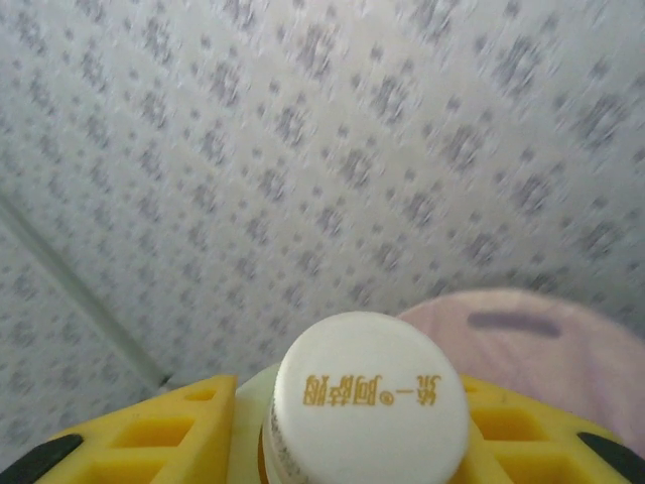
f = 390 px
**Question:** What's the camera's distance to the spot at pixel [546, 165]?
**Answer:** 37.9 cm

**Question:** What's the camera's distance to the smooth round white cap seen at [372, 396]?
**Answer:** 5.9 cm

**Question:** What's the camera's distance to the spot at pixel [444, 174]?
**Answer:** 41.9 cm

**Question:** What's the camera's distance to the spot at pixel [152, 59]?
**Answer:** 44.9 cm

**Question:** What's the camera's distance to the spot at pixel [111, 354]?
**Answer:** 87.2 cm

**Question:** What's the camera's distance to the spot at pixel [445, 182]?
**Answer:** 42.4 cm

